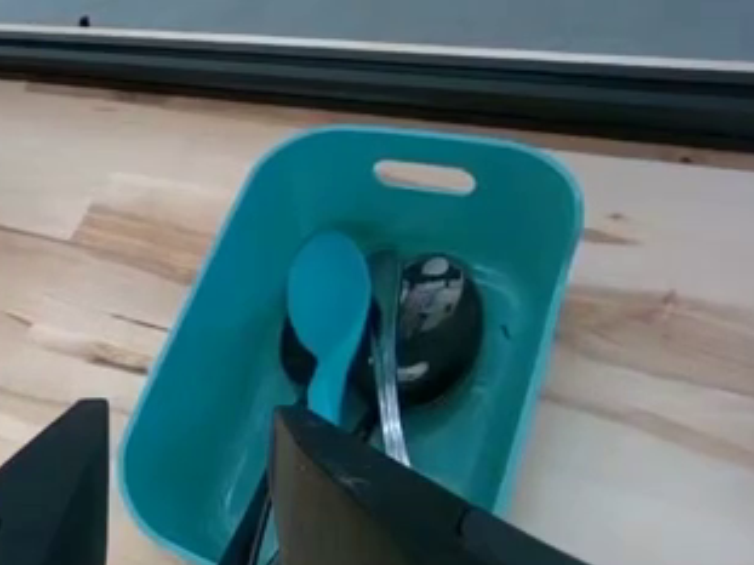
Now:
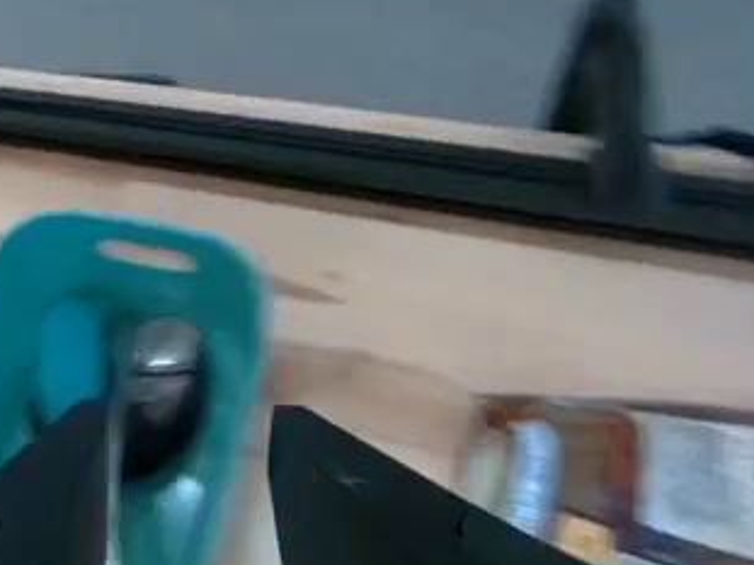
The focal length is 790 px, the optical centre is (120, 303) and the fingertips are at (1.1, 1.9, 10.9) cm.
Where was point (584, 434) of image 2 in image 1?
out of view
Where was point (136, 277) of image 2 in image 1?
[409, 206]
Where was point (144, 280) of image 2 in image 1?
[418, 208]
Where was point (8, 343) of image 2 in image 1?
[258, 278]
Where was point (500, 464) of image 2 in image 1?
out of view
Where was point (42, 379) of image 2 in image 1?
[293, 316]
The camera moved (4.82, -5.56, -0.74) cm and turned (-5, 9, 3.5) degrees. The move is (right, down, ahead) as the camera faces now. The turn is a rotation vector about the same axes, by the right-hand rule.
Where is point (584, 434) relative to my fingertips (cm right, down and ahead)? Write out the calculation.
Match in image 1: out of view, so can't triangulate
Estimated depth ≈ 24.3 cm
Right of the camera = (x - centre x) × depth / focal length = (584 - 120) × 24.3 / 790 = 14.3 cm
Down from the camera = (y - centre y) × depth / focal length = (434 - 303) × 24.3 / 790 = 4.0 cm
Offset = (right, down, depth) - fingertips = (14.3, 4.0, 24.3) - (1.1, 1.9, 10.9) = (13.2, 2.1, 13.4) cm
If I closed now, would that point be between the fingertips? no
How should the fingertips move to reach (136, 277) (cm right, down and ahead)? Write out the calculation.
Match in image 1: (409, 206)
Lens distortion: small
With the camera's turn undone = (409, 206) rotated by (5, -9, -3.5) degrees = (270, 127)
Disparity in y = 127 - 277 = -150 px
Pixels from centre = 127 - 303 = -176 px
Depth = (focal length × move down - pixels from centre × move ahead) / disparity = (790 × (-5.56) - (-176) × (-0.74)) / (-150) = (-4392.4 - 130.24) / (-150) = -4522.64 / (-150) = 30.2 cm
Right of the camera = (x - centre x) × depth / focal length = (136 - 120) × 30.2 / 790 = 0.6 cm
Down from the camera = (y - centre y) × depth / focal length = (277 - 303) × 30.2 / 790 = -1.0 cm
Offset = (right, down, depth) - fingertips = (0.6, -1.0, 30.2) - (1.1, 1.9, 10.9) = (-0.5, -2.9, 19.3) cm
If I closed now, would that point be between the fingertips? no
